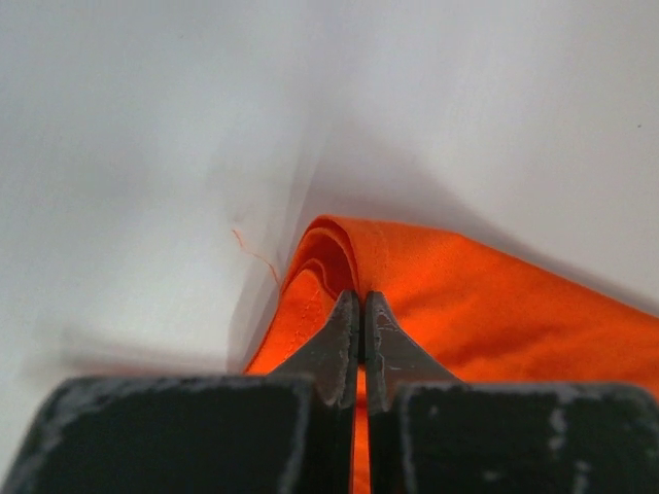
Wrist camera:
Give the depth of pixel (x=596, y=134) relative to the camera. Report lengths in m.
=> 0.221 m
In the actual world, pixel (x=9, y=368) is how far from pixel (x=135, y=341) (m)?
=> 0.046 m
Camera-to-pixel (x=209, y=181) range (m)?
=> 0.189 m
